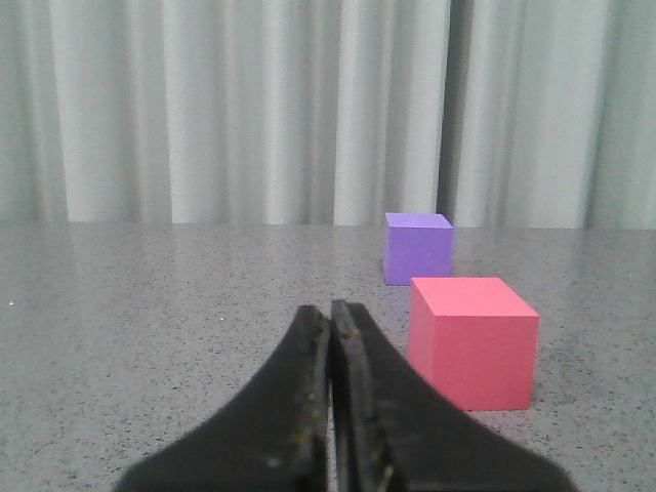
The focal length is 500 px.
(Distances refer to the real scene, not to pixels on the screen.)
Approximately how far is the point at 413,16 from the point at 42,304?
555 mm

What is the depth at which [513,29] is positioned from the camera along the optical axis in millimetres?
692

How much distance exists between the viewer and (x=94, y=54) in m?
0.679

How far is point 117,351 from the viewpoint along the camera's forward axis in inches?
14.22

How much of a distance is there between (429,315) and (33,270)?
434mm

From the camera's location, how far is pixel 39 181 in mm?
737

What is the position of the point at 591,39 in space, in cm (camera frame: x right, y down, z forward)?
(34.8, -24.3, 67.0)

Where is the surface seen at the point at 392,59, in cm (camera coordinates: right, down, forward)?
(8.7, -22.6, 69.8)

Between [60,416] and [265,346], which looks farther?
[265,346]

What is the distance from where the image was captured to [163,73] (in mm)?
686

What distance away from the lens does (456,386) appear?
0.295m

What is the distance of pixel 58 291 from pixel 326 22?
470 mm

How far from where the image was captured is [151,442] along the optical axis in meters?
0.268

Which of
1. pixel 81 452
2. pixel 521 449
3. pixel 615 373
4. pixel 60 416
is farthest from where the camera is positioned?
pixel 615 373

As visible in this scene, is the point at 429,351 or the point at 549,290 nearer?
the point at 429,351

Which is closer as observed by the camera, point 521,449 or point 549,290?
point 521,449

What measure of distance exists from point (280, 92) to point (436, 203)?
0.909 feet

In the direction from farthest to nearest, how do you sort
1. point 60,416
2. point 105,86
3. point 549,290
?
point 105,86
point 549,290
point 60,416

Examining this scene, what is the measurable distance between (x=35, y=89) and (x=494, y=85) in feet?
2.081

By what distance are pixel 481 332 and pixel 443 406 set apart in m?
0.226

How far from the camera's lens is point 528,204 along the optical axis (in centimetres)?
74.9

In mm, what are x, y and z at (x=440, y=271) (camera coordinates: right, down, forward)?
(108, 47, 489)

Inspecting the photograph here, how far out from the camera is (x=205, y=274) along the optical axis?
0.520m
